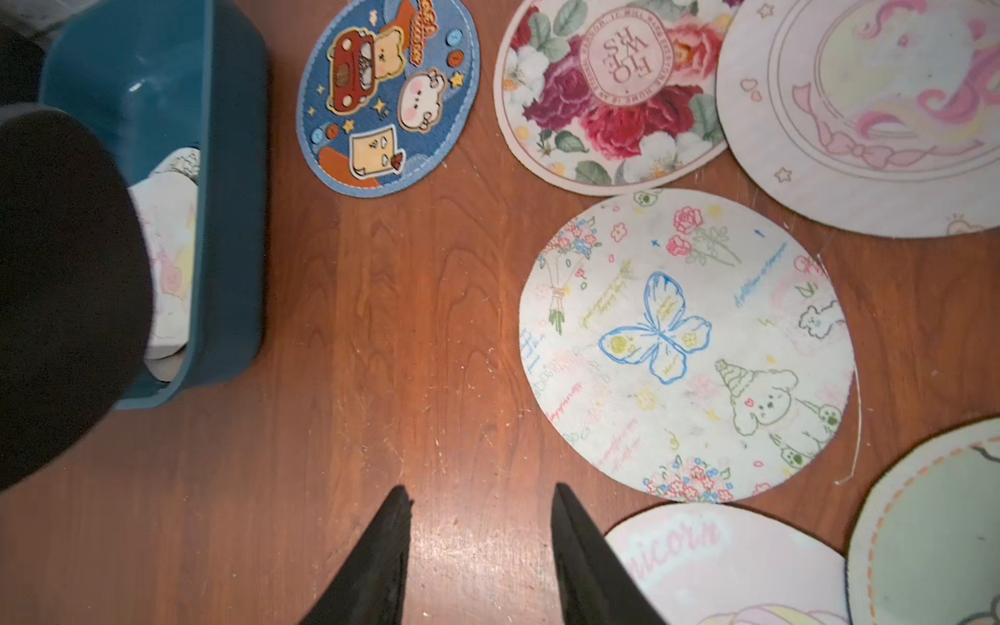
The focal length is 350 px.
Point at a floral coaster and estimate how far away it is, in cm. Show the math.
Position in the image: (605, 68)
Edges: (494, 97), (714, 97)
Apparent size = 714 - 494 = 220 px
Actual size ≈ 14.6 cm
Depth = focal length * actual size / apparent size = 350 * 14.6 / 220 = 23.2 cm
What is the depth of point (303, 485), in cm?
29.3
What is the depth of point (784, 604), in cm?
18.7
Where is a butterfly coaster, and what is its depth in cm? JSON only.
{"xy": [689, 354], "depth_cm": 21.0}
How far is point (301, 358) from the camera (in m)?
0.305
